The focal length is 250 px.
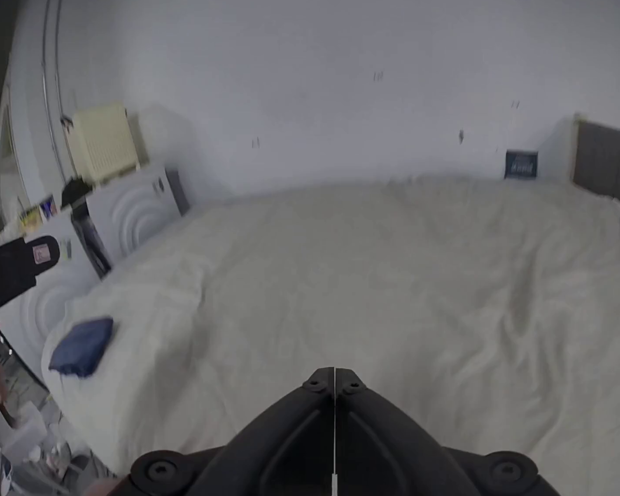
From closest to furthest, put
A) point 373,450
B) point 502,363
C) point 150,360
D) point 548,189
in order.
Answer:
point 373,450 < point 502,363 < point 150,360 < point 548,189

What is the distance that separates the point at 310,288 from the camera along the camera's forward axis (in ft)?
1.56

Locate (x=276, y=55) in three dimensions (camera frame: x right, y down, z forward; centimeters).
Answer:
(-17.5, -89.2, 93.3)

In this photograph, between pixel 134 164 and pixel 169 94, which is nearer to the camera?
pixel 169 94

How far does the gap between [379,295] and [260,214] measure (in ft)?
2.06

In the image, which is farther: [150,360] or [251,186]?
[251,186]

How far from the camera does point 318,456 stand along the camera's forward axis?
71 millimetres

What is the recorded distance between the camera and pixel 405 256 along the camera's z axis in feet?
1.60

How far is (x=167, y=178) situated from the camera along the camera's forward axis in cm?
131.6

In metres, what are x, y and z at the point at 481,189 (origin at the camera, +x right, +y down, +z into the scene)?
(0.601, -0.216, 0.724)

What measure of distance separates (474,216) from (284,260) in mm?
515

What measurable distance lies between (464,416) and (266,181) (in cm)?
128.4

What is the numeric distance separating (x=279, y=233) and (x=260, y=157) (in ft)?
2.23

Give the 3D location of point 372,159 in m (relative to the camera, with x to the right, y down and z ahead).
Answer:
(0.277, -0.407, 1.062)

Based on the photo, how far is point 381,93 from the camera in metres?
0.90

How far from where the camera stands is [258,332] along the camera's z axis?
1.327 feet

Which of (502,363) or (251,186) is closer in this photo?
(502,363)

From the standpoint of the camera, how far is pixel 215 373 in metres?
0.35

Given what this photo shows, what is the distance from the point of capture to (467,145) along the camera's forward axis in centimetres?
88.4

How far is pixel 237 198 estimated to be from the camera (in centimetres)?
122.8

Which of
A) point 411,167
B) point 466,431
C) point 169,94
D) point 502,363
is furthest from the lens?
point 169,94

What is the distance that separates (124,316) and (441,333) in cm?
72.3

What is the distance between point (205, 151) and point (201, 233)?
0.68m
